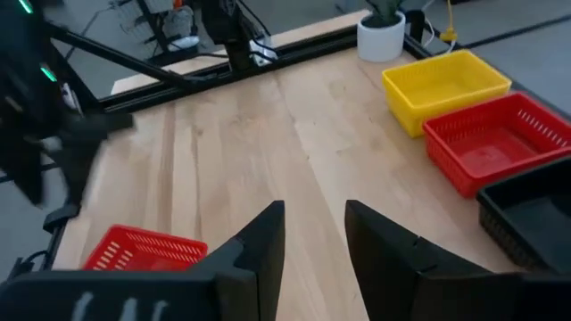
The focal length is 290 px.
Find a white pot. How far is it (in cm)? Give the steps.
Location: (379, 40)
Edges: (357, 37), (403, 37)
Apparent size = 403 - 357 = 46 px
Real size: about 9.4 cm
Depth = focal length * real size / apparent size = 290 * 9.4 / 46 = 59.3 cm
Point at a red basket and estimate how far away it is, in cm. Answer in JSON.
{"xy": [502, 136], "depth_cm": 42.8}
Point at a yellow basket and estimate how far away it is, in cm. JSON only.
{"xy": [441, 84], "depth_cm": 51.0}
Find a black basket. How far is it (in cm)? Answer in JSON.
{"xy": [524, 201], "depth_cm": 35.1}
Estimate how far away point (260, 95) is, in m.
0.623
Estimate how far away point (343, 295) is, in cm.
33.0
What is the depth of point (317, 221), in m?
0.399
